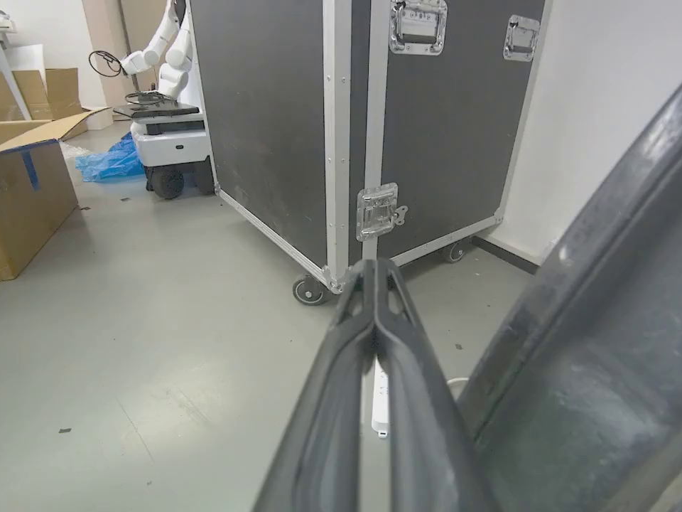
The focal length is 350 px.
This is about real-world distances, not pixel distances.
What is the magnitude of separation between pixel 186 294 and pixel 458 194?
89.1 cm

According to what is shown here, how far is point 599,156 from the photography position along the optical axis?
0.89 m

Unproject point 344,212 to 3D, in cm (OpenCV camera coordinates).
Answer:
(0.7, -9.4, 77.2)

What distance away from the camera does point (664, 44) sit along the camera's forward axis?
69.3 cm

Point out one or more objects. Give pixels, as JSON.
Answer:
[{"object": "washing machine door", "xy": [639, 319]}]

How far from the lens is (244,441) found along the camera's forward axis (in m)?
0.71

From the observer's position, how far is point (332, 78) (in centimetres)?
61.6

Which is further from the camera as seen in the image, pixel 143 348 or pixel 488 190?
pixel 488 190

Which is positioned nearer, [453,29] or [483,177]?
[453,29]

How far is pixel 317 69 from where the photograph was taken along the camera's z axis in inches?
25.58

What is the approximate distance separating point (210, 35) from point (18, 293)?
1.01m

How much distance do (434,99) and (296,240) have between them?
1.593ft

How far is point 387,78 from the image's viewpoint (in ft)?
2.21

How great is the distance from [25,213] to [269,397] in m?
1.18

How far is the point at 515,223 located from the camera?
1.19 meters

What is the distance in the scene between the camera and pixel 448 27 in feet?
2.28

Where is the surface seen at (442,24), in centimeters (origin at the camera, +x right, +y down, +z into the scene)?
(20.9, -47.9, 68.2)

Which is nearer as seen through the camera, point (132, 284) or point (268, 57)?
point (268, 57)
